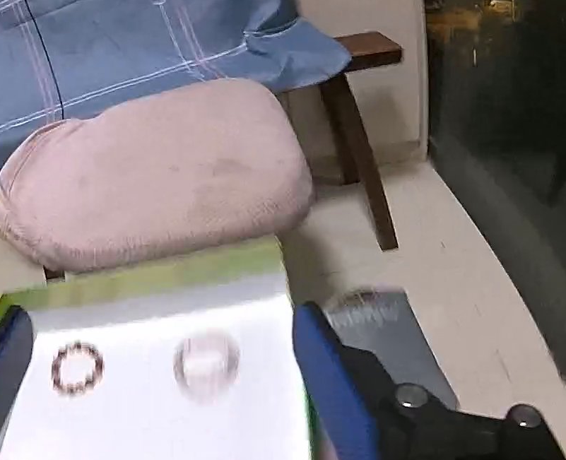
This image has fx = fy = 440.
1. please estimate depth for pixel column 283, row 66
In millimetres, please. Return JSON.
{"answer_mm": 792}
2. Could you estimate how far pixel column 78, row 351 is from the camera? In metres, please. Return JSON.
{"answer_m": 0.374}
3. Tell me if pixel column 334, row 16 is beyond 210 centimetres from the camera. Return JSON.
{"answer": false}
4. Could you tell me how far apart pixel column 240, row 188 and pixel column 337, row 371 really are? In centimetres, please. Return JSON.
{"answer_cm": 34.0}
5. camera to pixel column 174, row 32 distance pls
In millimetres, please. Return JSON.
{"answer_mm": 869}
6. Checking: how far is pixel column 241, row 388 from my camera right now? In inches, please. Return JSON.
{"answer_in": 13.2}
